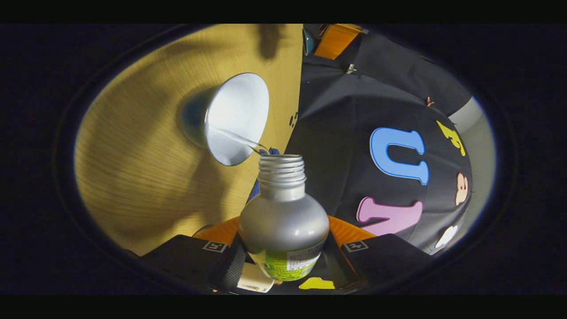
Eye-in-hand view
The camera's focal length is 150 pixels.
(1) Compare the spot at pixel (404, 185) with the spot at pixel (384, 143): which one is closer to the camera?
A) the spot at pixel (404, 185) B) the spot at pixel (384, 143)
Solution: A) the spot at pixel (404, 185)
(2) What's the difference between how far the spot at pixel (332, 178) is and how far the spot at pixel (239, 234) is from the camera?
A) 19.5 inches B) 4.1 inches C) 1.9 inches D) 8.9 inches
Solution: A) 19.5 inches
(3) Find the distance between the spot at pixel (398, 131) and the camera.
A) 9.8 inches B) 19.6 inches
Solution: B) 19.6 inches
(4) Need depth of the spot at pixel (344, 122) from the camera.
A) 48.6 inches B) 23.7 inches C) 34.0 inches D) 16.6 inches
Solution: B) 23.7 inches
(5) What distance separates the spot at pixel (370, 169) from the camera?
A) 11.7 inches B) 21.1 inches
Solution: B) 21.1 inches
